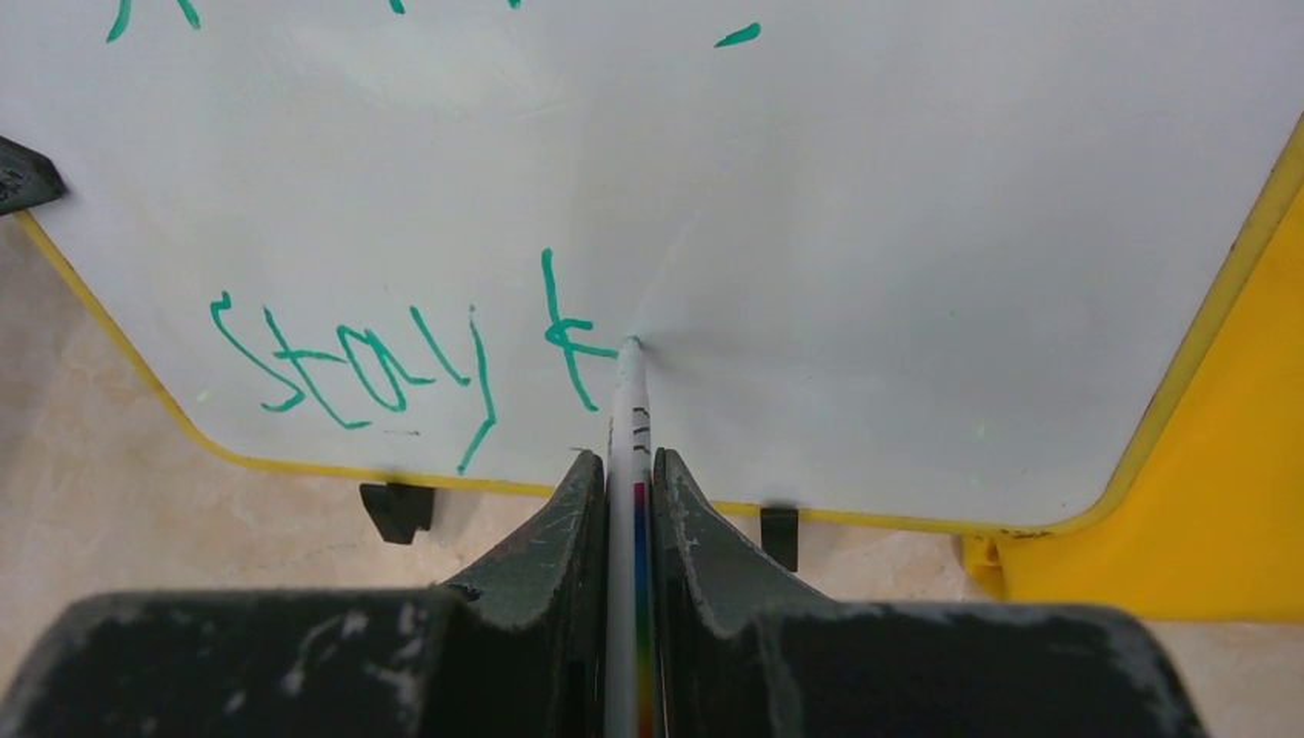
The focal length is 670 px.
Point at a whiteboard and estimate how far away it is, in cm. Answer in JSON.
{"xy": [894, 203], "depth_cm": 16.2}
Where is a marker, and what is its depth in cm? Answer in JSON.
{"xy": [622, 446], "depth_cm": 14.1}
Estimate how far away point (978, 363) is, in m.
0.187
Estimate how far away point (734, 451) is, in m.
0.230
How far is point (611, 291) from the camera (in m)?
0.197
